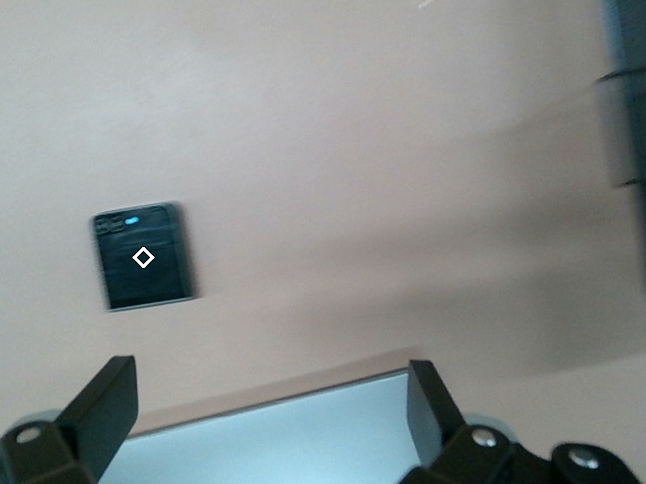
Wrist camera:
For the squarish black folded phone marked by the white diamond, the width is 7.9 cm.
